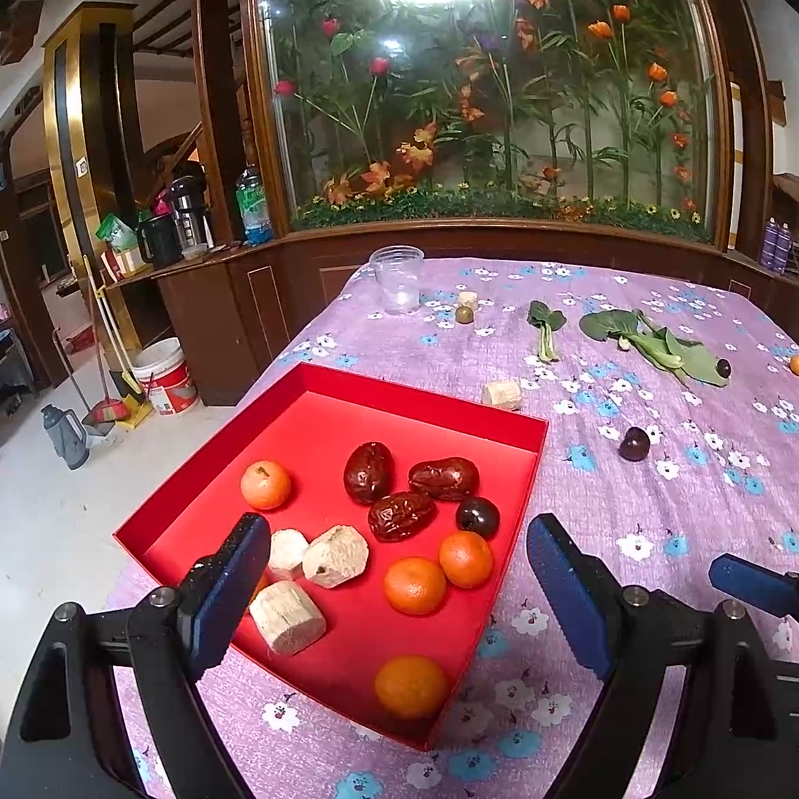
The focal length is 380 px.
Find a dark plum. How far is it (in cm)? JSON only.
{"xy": [478, 515], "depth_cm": 22.3}
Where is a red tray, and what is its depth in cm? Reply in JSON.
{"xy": [340, 385], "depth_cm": 34.3}
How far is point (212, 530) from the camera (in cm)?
24.2
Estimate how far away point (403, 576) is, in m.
0.187
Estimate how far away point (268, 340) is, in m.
1.551
